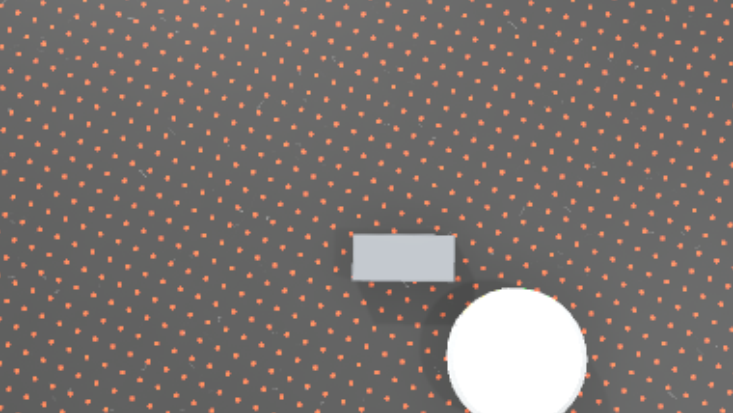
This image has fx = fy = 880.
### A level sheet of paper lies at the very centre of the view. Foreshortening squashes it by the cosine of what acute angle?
7°.

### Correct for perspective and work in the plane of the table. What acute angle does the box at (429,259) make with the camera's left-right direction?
1°.

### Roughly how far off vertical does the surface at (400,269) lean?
90°.

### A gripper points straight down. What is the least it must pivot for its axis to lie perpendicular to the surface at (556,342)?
0°.

